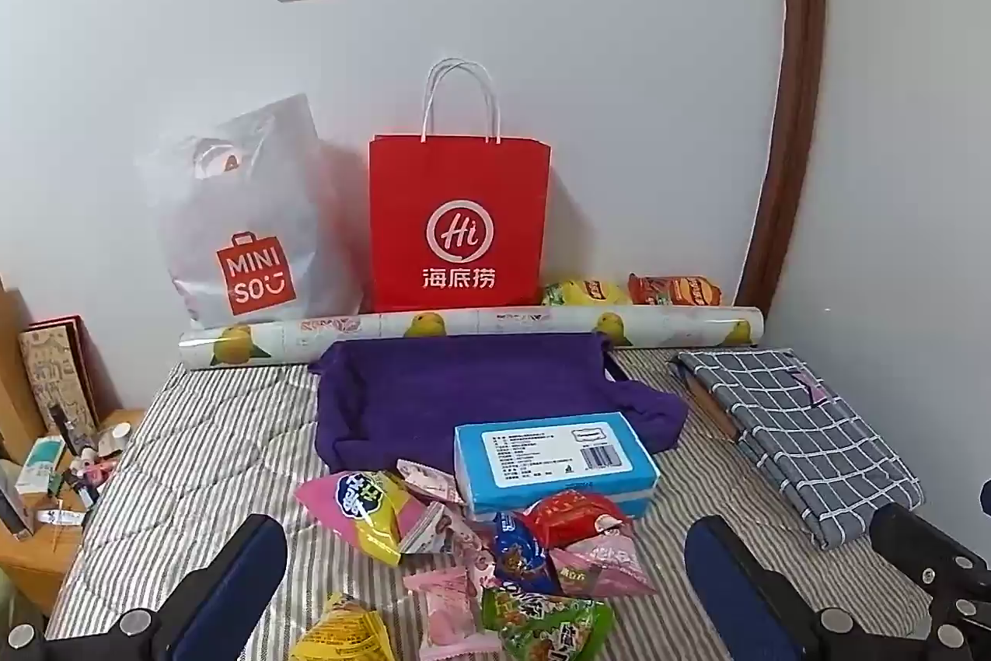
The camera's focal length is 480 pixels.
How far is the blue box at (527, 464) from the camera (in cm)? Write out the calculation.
Real size ≈ 16.6 cm
Edge pixels: (455, 464), (654, 464)
Apparent size = 654 − 455 = 199 px
Distance = focal length × real size / apparent size = 480 × 16.6 / 199 = 40.0 cm
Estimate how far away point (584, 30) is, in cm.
54.6
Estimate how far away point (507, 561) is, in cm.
30.5
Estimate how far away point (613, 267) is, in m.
0.785
